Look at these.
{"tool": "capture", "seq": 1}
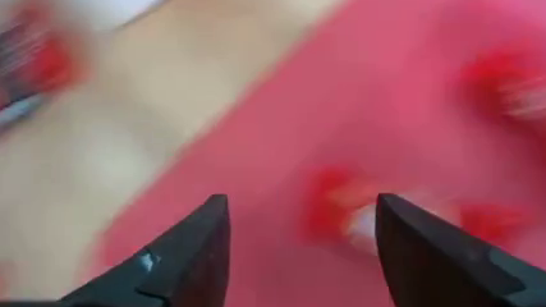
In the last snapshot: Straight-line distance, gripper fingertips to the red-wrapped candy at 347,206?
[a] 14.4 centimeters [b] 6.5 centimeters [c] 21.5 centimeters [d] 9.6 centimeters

d

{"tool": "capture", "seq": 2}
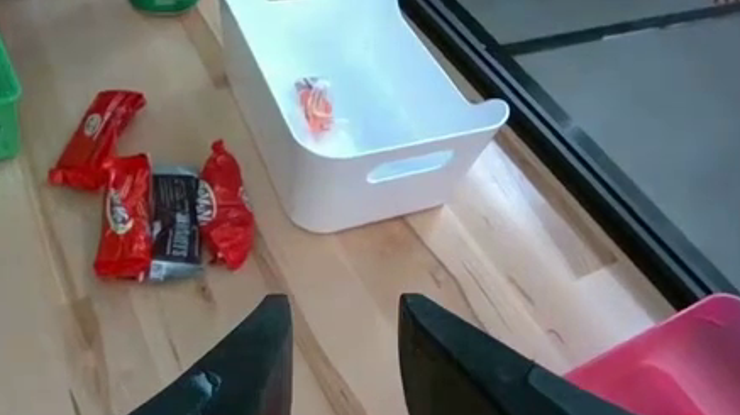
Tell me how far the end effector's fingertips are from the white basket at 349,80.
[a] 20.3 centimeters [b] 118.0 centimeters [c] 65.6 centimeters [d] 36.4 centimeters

d

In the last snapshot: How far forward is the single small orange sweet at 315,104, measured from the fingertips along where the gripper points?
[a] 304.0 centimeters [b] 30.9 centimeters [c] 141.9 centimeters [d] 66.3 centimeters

b

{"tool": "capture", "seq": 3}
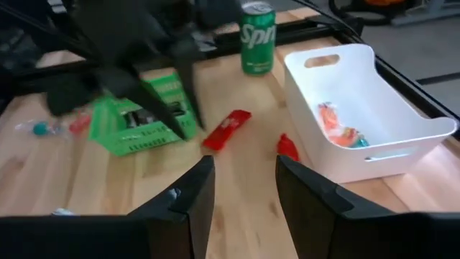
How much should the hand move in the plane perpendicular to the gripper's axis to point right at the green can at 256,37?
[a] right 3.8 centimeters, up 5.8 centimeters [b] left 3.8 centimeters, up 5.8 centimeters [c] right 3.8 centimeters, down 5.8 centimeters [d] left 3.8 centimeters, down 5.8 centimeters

a

